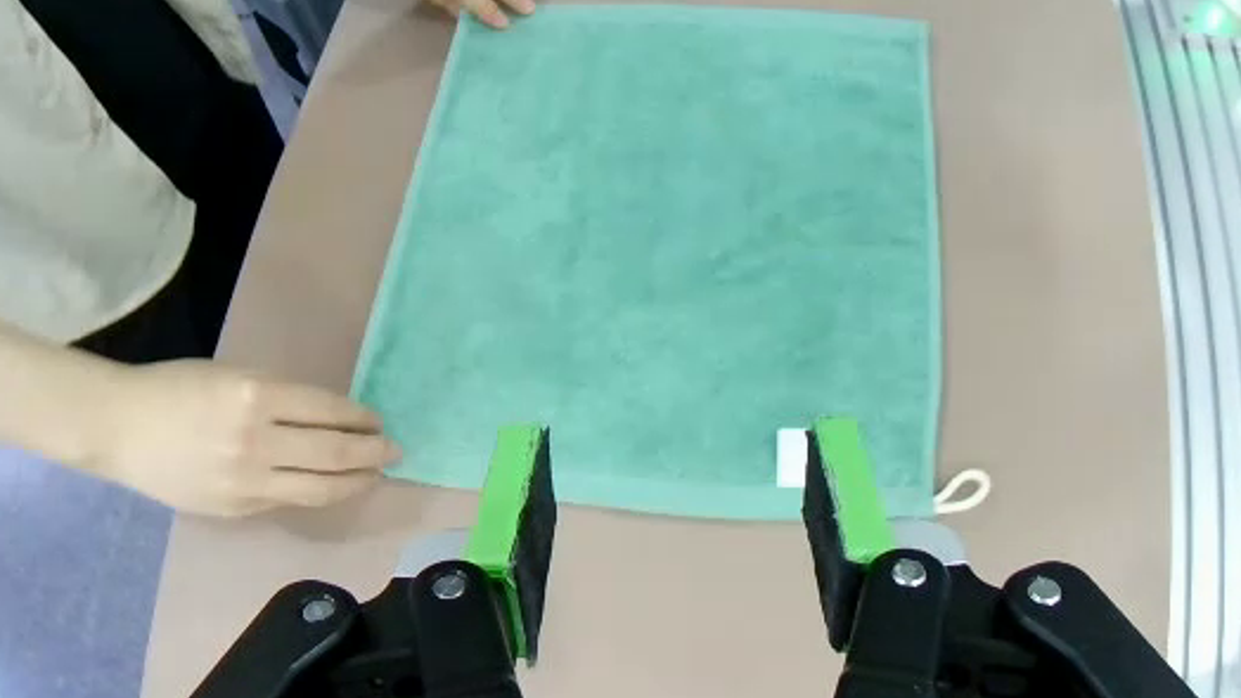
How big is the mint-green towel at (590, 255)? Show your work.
Physical size ≈ 33.7 cm
Edges: (391, 246), (938, 273)
Apparent size = √((938 − 391)² + (273 − 246)²) = 548 px
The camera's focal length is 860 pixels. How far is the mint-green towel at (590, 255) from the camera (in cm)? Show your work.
Depth = focal length × physical size ÷ apparent size = 860 × 33.7 ÷ 548 = 52.9 cm
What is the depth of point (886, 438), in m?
0.446
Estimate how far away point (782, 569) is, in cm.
42.3
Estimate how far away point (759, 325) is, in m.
0.482
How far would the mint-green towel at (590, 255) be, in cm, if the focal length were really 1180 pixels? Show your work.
Depth = focal length × physical size ÷ apparent size = 1180 × 33.7 ÷ 548 = 72.6 cm
